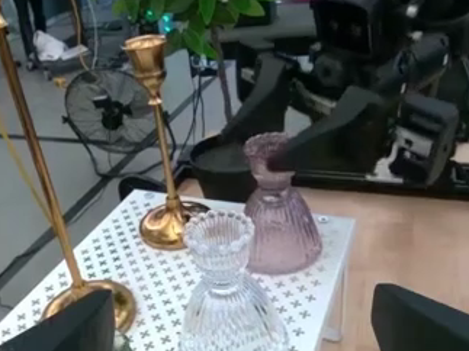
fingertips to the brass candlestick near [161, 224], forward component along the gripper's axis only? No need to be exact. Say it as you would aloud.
Twenty-eight centimetres.
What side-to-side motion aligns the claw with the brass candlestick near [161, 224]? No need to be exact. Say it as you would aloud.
Left four centimetres.
